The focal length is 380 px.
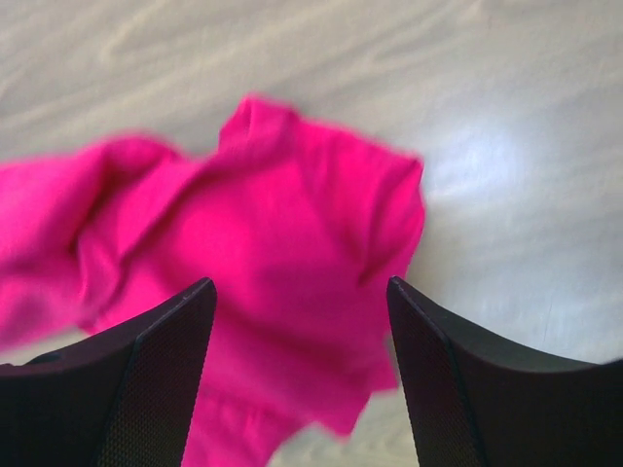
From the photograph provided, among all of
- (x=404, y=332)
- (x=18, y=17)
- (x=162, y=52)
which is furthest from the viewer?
(x=18, y=17)

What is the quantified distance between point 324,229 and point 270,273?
0.035m

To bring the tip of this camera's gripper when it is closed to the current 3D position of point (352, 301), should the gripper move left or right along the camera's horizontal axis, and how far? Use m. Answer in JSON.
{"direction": "right", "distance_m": 0.026}

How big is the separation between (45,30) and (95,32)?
0.138ft

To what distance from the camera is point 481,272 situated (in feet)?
0.651

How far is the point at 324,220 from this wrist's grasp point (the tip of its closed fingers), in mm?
55

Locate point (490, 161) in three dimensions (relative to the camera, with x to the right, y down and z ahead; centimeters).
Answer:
(9.0, -3.8, 19.4)

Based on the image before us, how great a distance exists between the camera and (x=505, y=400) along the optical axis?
0.191 feet

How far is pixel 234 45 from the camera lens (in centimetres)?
22.5

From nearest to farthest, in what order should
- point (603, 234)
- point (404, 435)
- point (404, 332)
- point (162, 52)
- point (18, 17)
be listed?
point (404, 332)
point (603, 234)
point (404, 435)
point (162, 52)
point (18, 17)

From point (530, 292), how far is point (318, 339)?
0.111 meters

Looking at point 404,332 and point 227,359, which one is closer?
point 404,332

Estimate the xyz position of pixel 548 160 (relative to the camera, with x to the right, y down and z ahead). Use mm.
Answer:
(116, -37, 187)

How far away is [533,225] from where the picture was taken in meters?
0.191

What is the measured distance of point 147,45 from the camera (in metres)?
0.240

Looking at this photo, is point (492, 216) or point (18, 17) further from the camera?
point (18, 17)

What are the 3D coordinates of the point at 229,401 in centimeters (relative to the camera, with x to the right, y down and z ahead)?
(-4.5, 8.8, 20.2)

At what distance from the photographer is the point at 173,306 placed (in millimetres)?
113

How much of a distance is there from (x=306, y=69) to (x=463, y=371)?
188 mm

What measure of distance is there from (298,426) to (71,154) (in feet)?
0.760

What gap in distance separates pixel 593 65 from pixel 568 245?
0.087 metres

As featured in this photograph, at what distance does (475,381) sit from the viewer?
2.72 inches

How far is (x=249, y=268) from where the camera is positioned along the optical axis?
7.40 inches

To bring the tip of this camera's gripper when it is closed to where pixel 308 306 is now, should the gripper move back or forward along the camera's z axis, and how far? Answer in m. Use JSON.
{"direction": "forward", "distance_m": 0.045}

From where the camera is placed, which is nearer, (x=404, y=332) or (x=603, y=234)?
(x=404, y=332)

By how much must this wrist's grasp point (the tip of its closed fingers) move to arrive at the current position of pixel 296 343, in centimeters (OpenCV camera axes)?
(-0.3, 3.6, 4.8)

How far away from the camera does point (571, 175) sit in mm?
185
